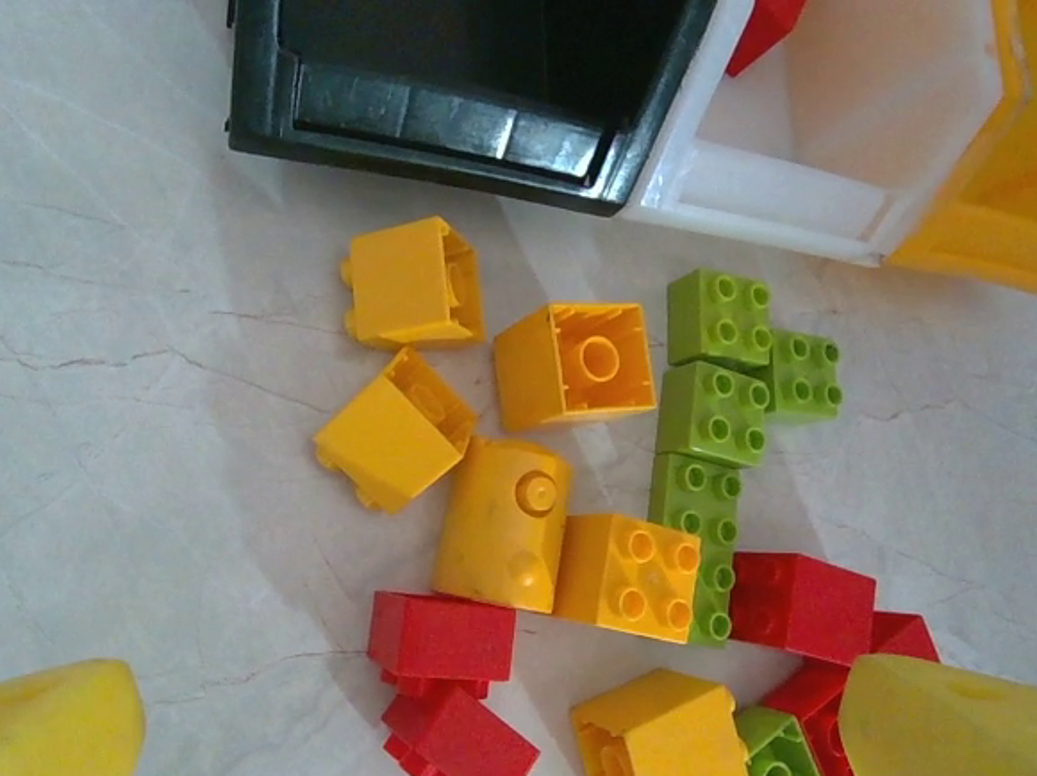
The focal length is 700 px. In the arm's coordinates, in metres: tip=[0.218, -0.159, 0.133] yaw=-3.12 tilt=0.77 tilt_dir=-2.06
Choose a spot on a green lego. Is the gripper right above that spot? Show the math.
Green lego: pixel (718, 311)
Spot straight below the gripper: (309, 630)
Gap right in the picture ≈ 0.133 m
Gap up in the picture ≈ 0.106 m
Picture right, in the arm's axes = (cos(yaw), sin(yaw)) = (cos(-3.12), sin(-3.12)) = (-1.000, -0.022)
Picture up, in the arm's axes = (-sin(yaw), cos(yaw)) = (0.022, -1.000)
Move = gap right · picture right + gap up · picture up = 0.133 · (-1.000, -0.022) + 0.106 · (0.022, -1.000) = (-0.131, -0.109) m
Goal = tip + move = (0.218, -0.159) + (-0.131, -0.109) = (0.087, -0.268) m
Distance to move = √((-0.131)² + (-0.109)²) = 0.170 m
Lined up (within 0.02 m)? 0.170 ≥ 0.02, so no
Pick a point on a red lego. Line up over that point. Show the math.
Red lego: pixel (809, 607)
Spot straight below the gripper: (309, 630)
Gap right in the picture ≈ 0.155 m
Gap up in the picture ≈ 0.004 m
Picture right, in the arm's axes = (cos(yaw), sin(yaw)) = (cos(-3.12), sin(-3.12)) = (-1.000, -0.022)
Picture up, in the arm's axes = (-sin(yaw), cos(yaw)) = (0.022, -1.000)
Move = gap right · picture right + gap up · picture up = 0.155 · (-1.000, -0.022) + 0.004 · (0.022, -1.000) = (-0.155, -0.007) m
Goal = tip + move = (0.218, -0.159) + (-0.155, -0.007) = (0.063, -0.166) m
Distance to move = √((-0.155)² + (-0.007)²) = 0.155 m
Lined up to begin with (within 0.02 m)? 0.155 ≥ 0.02, so no
